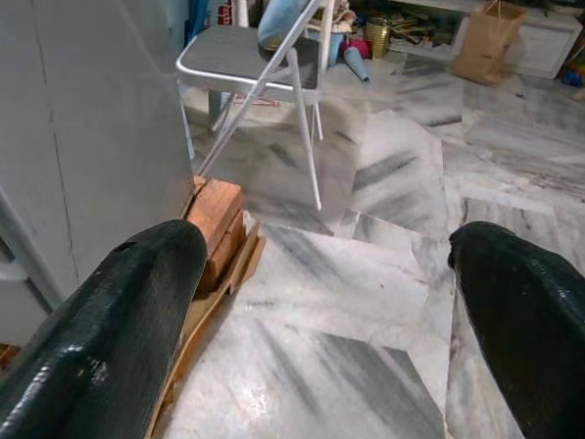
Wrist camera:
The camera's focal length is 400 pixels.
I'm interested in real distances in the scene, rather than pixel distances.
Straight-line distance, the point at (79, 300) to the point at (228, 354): 932 mm.
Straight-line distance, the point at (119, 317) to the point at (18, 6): 470 mm.
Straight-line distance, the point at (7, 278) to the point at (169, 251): 551 mm.
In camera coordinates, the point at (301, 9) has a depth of 994 mm.
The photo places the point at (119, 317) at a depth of 63 mm.
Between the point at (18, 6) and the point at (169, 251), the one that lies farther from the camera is the point at (18, 6).
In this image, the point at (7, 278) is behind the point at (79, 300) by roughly 449 mm.
